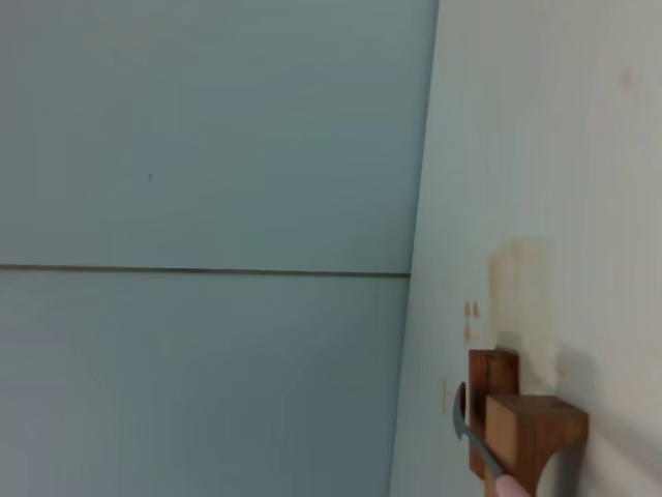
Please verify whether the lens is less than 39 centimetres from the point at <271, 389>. no
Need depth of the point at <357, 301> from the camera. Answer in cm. 54.3 centimetres
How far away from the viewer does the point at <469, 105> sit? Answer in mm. 408 millimetres
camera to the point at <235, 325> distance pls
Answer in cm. 53.4 centimetres
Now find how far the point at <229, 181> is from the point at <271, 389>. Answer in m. 0.184 metres
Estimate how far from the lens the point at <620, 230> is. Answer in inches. 8.9 inches
